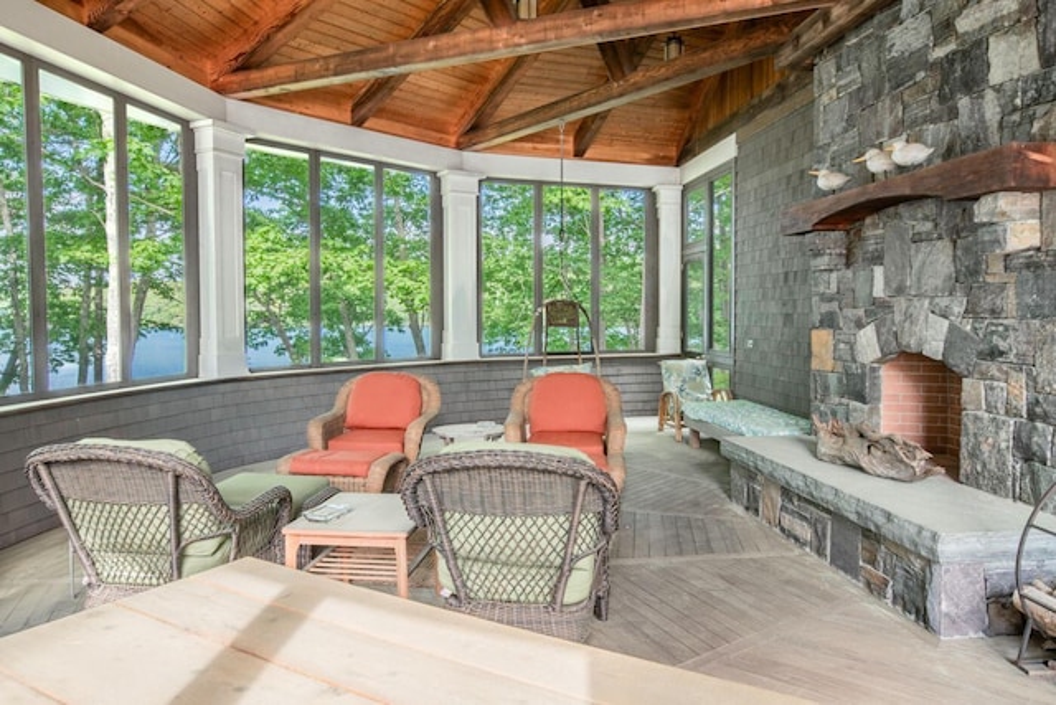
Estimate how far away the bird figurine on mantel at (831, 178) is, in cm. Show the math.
Edge pixels: (807, 172), (847, 183)
Physical size: about 30.1 cm
Apparent size = sqrt((847 - 807)^2 + (183 - 172)^2) = 41 px
Focal length: about 680 px
Distance from the camera = focal length * physical size / apparent size = 680 * 30.1 / 41 = 499.2 cm
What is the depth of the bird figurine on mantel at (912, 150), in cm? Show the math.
Edge pixels: (885, 147), (928, 159)
Physical size: about 26.7 cm
Apparent size = sqrt((928 - 885)^2 + (159 - 147)^2) = 45 px
Distance from the camera = focal length * physical size / apparent size = 680 * 26.7 / 45 = 403.5 cm
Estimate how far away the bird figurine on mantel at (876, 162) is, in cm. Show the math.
Edge pixels: (864, 152), (892, 171)
Physical size: about 21.6 cm
Apparent size = sqrt((892 - 864)^2 + (171 - 152)^2) = 34 px
Distance from the camera = focal length * physical size / apparent size = 680 * 21.6 / 34 = 432.0 cm
